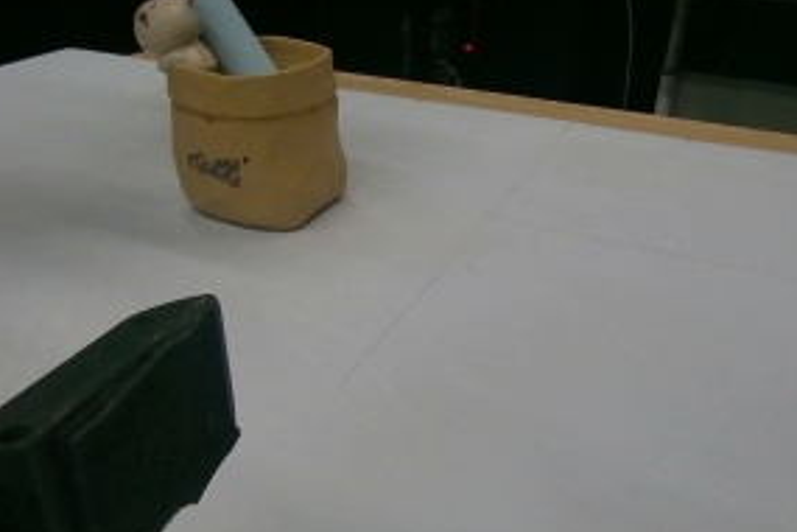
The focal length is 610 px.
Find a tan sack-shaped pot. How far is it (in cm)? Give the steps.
Location: (258, 147)
Endpoints: (175, 146), (336, 125)
Size in pixels = √((336 − 175)² + (146 − 125)²) = 162 px
Real size ≈ 7.7 cm
Depth = focal length × real size ÷ size in pixels = 610 × 7.7 ÷ 162 = 29.0 cm
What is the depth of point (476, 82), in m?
1.99
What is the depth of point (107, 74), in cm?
52.6
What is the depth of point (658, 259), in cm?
27.8
